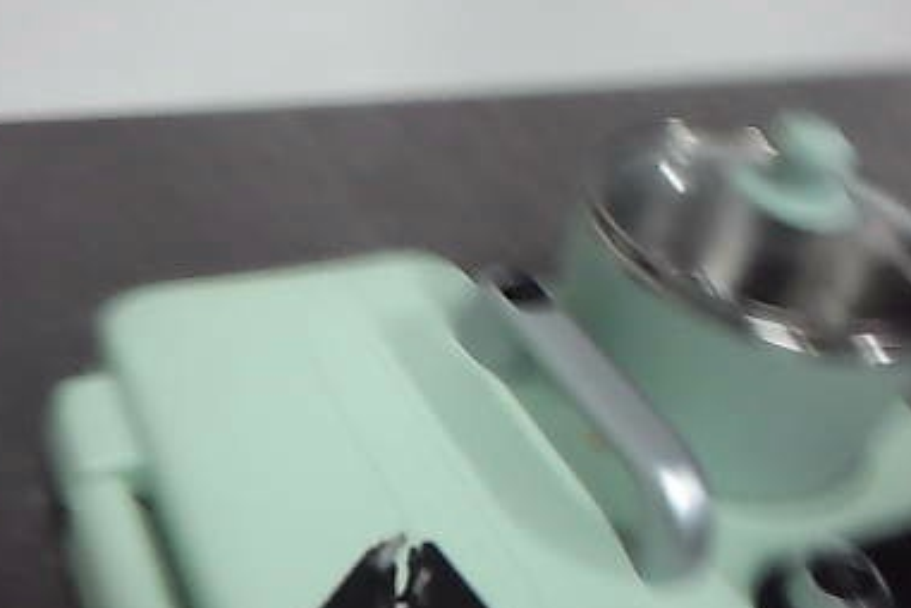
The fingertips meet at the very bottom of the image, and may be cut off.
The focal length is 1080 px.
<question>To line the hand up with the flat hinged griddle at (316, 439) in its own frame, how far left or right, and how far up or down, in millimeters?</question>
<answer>32 millimeters left; 104 millimeters down.</answer>
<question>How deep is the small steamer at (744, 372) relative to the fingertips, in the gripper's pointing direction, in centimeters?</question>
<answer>About 26.1 centimeters.</answer>
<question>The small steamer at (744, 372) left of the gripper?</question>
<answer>Nope.</answer>
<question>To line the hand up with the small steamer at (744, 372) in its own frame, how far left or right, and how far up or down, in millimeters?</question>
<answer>124 millimeters right; 86 millimeters down.</answer>
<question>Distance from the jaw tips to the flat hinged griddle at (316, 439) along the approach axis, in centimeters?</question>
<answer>About 24.2 centimeters.</answer>
